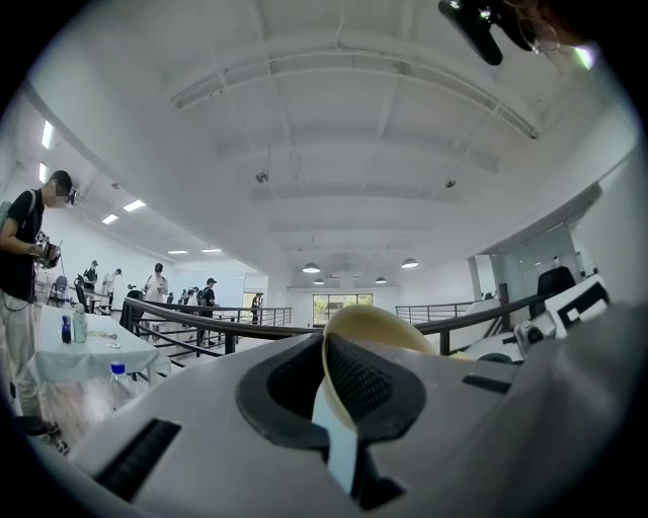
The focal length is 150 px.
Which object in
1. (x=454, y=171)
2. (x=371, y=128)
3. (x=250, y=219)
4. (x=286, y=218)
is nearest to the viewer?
(x=371, y=128)

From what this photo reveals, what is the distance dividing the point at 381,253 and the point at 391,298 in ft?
7.757

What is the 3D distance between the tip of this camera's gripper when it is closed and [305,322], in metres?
7.685

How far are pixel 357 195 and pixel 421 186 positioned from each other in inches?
65.32

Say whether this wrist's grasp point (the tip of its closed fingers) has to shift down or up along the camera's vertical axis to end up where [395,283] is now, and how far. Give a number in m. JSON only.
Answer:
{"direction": "down", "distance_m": 1.128}

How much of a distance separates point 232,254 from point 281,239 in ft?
7.857

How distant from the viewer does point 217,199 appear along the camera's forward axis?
2617mm

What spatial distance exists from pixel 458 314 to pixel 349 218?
4.787m

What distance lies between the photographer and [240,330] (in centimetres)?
86.7

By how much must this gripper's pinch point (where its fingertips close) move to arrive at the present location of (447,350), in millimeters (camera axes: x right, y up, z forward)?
(819, -556, 658)

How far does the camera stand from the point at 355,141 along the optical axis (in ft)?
7.169

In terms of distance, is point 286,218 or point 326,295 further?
point 326,295

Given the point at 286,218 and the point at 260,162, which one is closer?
the point at 260,162

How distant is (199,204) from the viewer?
224.7cm

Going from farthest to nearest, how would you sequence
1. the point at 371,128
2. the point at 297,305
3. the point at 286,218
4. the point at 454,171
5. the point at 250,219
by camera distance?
the point at 297,305
the point at 286,218
the point at 250,219
the point at 454,171
the point at 371,128

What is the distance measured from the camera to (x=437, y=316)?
4558 millimetres

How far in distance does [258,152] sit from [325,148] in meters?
1.257

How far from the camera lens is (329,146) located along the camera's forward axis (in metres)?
2.296

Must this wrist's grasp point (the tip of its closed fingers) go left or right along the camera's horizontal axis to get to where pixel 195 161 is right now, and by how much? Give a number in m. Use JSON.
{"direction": "left", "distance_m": 2.156}

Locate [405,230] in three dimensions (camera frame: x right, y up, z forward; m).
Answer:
(2.835, 1.014, 4.864)

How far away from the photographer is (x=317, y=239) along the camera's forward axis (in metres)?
5.683

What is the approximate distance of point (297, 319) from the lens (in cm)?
713.2

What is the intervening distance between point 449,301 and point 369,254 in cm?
369.1

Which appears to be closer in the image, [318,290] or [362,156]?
[362,156]

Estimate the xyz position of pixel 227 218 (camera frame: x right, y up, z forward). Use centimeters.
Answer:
(-213.3, 92.8, 303.8)

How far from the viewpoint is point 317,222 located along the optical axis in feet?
16.046

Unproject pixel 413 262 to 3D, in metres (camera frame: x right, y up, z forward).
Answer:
(2.844, -0.095, 4.418)
